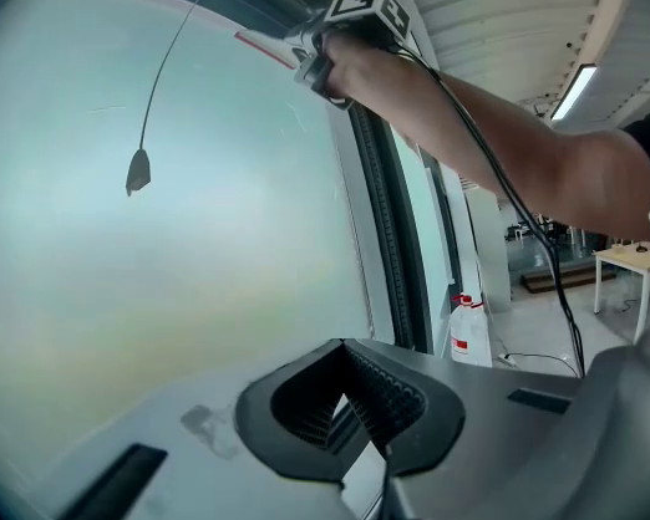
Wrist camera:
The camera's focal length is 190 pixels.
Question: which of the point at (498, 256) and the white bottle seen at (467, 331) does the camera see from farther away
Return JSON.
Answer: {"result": "point at (498, 256)"}

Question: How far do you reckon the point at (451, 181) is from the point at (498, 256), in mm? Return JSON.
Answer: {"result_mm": 1308}

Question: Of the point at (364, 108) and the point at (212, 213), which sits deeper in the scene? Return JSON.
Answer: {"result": "point at (364, 108)"}

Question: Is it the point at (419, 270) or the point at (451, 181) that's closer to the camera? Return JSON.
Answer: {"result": "point at (419, 270)"}

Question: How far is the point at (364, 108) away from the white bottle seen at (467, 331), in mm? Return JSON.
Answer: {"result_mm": 1344}

